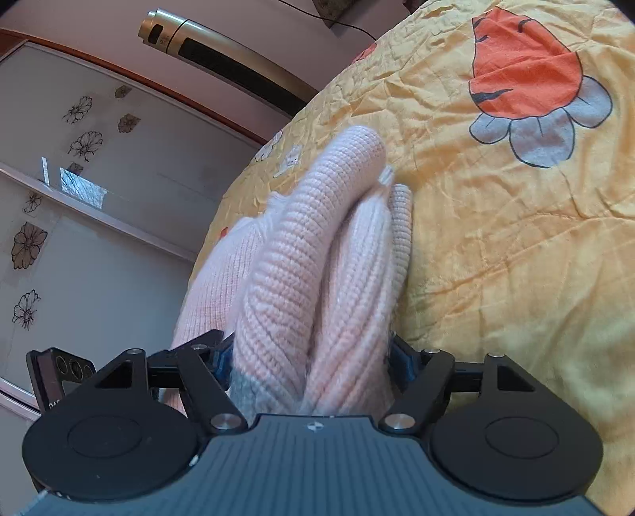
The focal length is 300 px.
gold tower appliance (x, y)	222,55
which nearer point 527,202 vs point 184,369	Point 184,369.
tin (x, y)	No tin in view.
